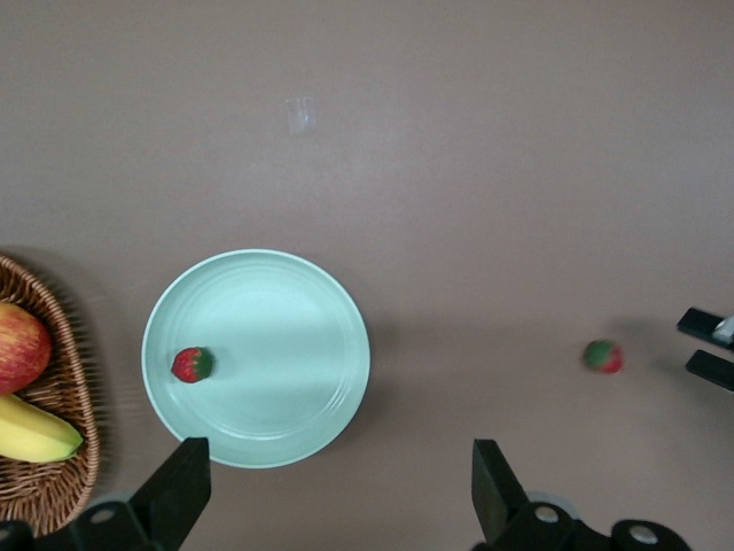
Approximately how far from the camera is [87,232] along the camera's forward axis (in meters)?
0.395

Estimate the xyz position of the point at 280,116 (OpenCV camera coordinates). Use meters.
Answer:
(-0.081, -0.147, 0.397)

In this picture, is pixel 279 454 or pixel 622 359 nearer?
pixel 279 454

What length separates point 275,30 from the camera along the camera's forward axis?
15.36 inches

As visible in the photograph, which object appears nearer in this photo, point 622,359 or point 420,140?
point 420,140

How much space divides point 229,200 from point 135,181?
0.084 m

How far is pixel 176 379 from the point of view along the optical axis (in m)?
0.401

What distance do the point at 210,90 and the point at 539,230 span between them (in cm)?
32.7

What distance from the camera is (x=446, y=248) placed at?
41.7cm

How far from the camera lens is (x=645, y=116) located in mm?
417

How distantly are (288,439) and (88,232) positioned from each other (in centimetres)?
26.0

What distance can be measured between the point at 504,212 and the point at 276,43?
0.256 meters

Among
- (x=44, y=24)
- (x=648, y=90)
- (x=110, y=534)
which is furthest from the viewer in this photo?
(x=648, y=90)

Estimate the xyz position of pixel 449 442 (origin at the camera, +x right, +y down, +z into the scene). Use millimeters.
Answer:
(77, 158, 433)

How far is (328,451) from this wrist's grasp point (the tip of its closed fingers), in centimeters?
28.3

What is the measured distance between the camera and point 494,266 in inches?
16.57

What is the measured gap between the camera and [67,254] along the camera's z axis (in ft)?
1.296

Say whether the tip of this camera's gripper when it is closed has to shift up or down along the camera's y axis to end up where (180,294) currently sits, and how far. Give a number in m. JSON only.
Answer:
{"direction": "up", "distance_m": 0.050}

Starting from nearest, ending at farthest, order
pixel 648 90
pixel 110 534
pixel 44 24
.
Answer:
pixel 110 534, pixel 44 24, pixel 648 90

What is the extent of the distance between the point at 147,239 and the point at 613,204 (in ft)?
1.429

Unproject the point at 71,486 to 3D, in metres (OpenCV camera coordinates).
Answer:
(-0.267, 0.183, 0.393)

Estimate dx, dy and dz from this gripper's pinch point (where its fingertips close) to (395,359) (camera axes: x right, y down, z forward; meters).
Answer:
(0.034, 0.013, 0.259)

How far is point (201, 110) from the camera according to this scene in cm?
39.2

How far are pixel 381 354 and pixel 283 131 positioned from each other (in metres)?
0.223

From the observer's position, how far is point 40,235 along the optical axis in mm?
392

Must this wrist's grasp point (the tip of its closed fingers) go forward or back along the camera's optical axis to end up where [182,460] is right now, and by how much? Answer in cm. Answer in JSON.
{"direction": "back", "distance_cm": 3.4}
